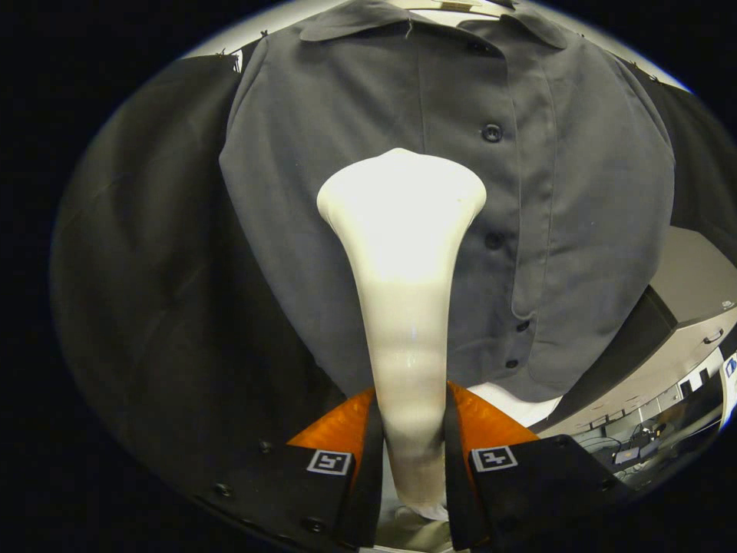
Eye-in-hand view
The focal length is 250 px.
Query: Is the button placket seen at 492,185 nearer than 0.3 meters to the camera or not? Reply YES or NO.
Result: YES
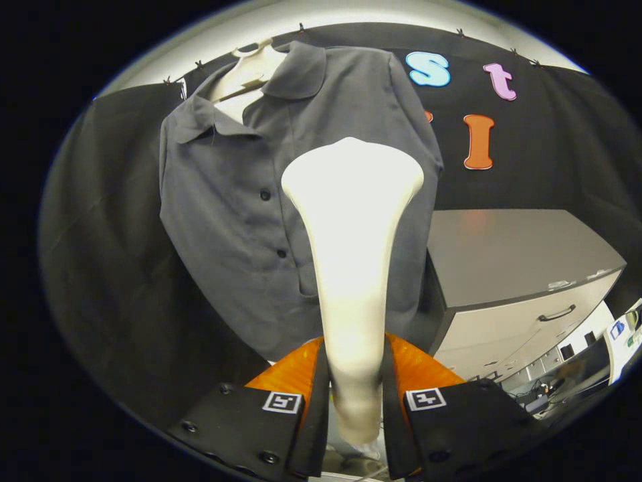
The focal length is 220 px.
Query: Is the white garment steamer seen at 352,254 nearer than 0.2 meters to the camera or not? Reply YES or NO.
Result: YES
